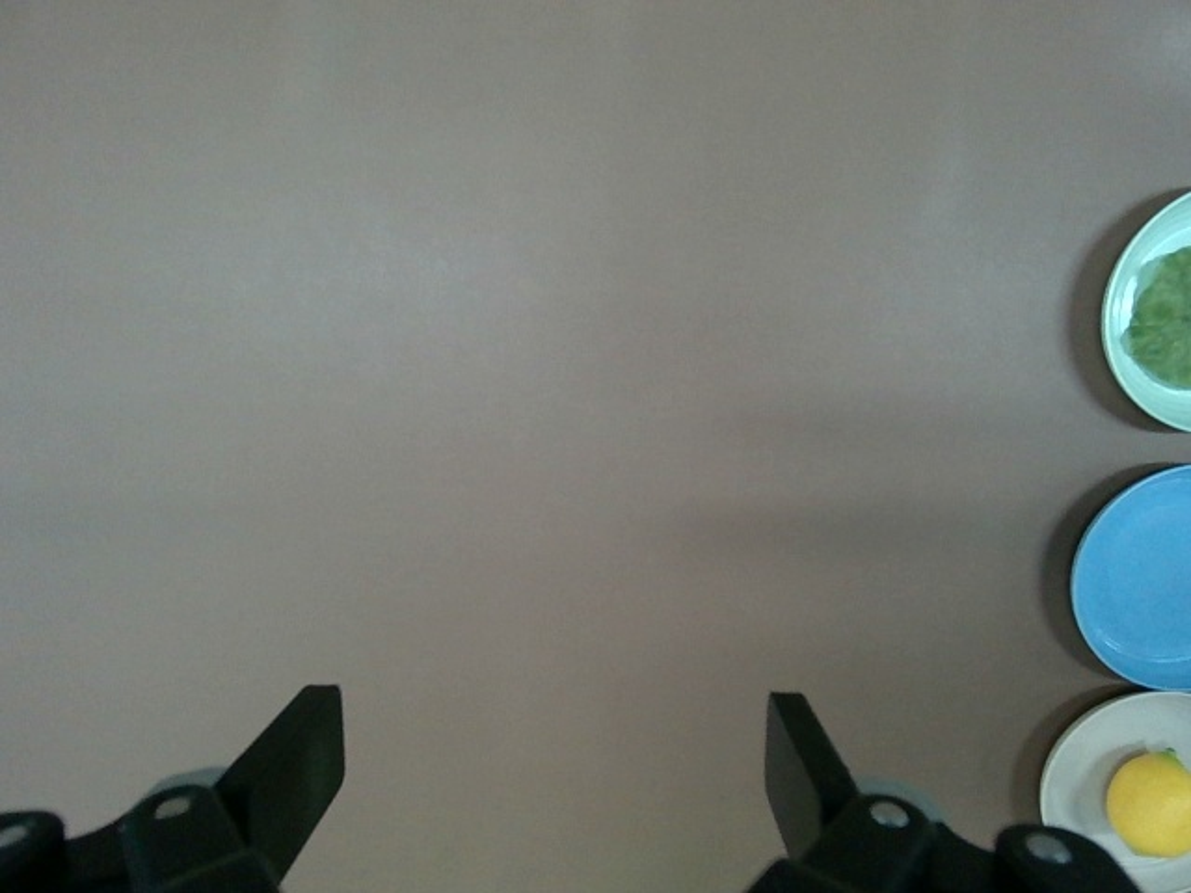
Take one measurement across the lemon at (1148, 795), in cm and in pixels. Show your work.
True span ≈ 8.4 cm
Edges: (1148, 752), (1148, 856)
Apparent span = 856 − 752 = 104 px
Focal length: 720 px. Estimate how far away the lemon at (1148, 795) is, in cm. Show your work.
Depth = focal length × true span ÷ apparent span = 720 × 8.4 ÷ 104 = 58.2 cm
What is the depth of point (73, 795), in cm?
67.0
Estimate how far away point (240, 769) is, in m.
0.117
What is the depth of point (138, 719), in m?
0.658
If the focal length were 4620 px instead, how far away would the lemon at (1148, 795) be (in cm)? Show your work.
Depth = focal length × true span ÷ apparent span = 4620 × 8.4 ÷ 104 = 373.2 cm
